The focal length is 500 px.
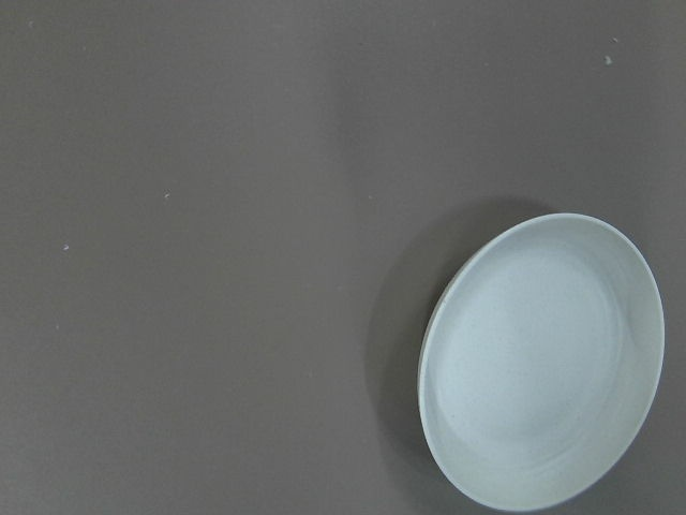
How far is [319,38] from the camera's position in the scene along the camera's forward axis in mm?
277

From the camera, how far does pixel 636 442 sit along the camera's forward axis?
0.410 meters

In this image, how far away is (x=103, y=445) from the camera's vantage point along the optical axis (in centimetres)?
26.7

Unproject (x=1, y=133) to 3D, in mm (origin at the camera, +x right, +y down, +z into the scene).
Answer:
(-161, -60, 233)

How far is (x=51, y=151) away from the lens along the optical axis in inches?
9.49

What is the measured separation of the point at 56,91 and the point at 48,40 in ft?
0.077

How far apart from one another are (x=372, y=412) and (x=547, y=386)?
13.7 cm

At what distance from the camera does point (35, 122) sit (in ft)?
0.778

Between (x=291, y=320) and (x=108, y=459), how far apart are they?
0.123 m

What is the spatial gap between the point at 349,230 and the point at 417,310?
71 mm

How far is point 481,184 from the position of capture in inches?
12.78

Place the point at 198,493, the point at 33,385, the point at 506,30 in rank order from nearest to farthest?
the point at 33,385, the point at 198,493, the point at 506,30

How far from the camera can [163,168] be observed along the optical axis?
0.849 ft

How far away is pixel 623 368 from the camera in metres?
0.382

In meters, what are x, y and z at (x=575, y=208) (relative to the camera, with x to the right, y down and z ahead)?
(0.164, -0.037, 0.354)

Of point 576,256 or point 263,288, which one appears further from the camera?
point 576,256

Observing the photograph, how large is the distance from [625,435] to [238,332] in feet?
1.005

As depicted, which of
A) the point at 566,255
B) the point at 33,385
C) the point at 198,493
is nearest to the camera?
the point at 33,385

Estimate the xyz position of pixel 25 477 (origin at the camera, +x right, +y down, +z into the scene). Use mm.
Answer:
(-164, 112, 256)

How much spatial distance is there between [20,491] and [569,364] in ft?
1.165

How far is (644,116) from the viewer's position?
36.2cm

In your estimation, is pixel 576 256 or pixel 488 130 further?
pixel 576 256

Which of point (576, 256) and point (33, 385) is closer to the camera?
point (33, 385)
